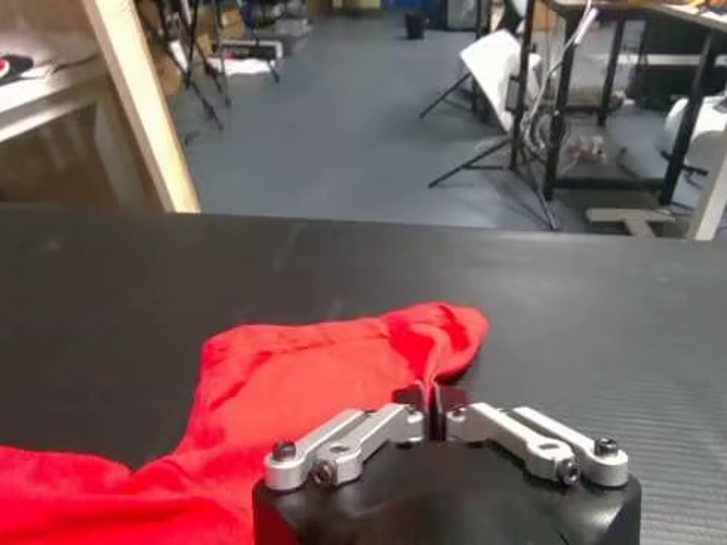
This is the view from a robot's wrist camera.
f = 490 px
Seen from the camera, which is farther off, point (526, 348) or point (430, 255)? Return JSON.
=> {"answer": "point (430, 255)"}
The red T-shirt at (316, 370) closer than 10 cm to the lens? Return JSON.
=> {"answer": false}
What depth does the camera see point (253, 150) at? (in cm) Return JSON.
=> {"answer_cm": 280.5}
As seen in the photo, which lies farther from the camera: point (175, 517) or point (615, 111)? Return JSON.
=> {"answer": "point (615, 111)"}
Straight-line distance, point (325, 131) to the red T-shirt at (316, 370)? (in cm) Return JSON.
=> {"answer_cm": 289.2}
depth of point (603, 274)
(in cm) Return JSON.
=> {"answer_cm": 28.3}
What distance is point (325, 131) from the camera at? (in cm) Return JSON.
=> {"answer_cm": 298.7}
Distance of point (603, 274) relative to point (526, 348)? (in cm) Return JSON.
=> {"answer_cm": 8.4}
